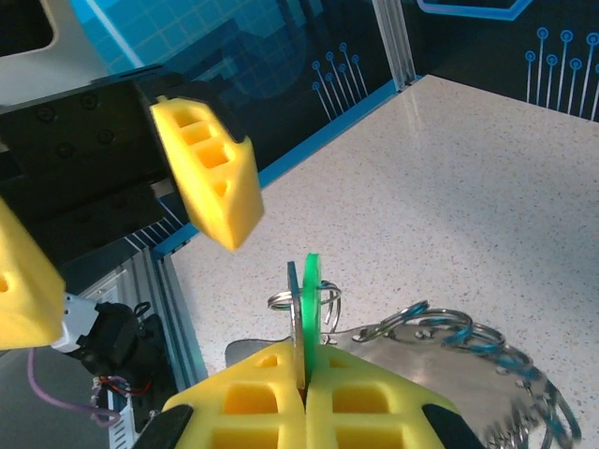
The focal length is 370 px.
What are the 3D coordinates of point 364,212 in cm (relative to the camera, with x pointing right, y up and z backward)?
(10.9, 2.7, -63.0)

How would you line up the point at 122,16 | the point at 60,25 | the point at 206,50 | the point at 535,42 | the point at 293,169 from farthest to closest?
1. the point at 293,169
2. the point at 206,50
3. the point at 122,16
4. the point at 535,42
5. the point at 60,25

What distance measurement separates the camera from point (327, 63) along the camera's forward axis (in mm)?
803

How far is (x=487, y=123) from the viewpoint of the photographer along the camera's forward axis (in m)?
0.65

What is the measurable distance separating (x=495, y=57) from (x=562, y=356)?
0.52 meters

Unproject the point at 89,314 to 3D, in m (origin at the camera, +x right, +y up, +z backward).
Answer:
(-0.277, -0.113, -0.475)

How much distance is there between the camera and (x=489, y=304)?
44.5 cm

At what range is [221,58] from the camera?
0.70 meters

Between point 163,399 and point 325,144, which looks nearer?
point 163,399

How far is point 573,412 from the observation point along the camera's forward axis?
0.35m

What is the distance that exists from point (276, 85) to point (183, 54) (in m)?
0.20

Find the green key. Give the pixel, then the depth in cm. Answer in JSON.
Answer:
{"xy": [312, 292], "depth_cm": 7.4}

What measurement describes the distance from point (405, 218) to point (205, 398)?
554mm

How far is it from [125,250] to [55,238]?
719 millimetres

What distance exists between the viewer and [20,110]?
13.1cm

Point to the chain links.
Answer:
(450, 327)

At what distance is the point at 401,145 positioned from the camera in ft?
2.31

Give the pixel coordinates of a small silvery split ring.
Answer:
(329,302)

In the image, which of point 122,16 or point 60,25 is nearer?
point 60,25

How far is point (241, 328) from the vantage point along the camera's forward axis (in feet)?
1.88
